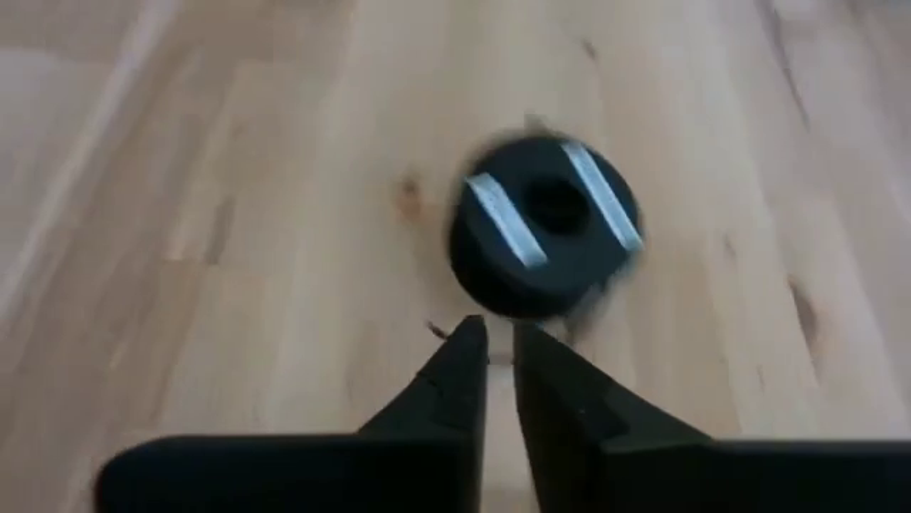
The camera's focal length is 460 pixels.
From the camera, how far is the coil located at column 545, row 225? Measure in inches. Roughly 6.4 inches.
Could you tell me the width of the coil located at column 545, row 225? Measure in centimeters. 6.2 centimeters
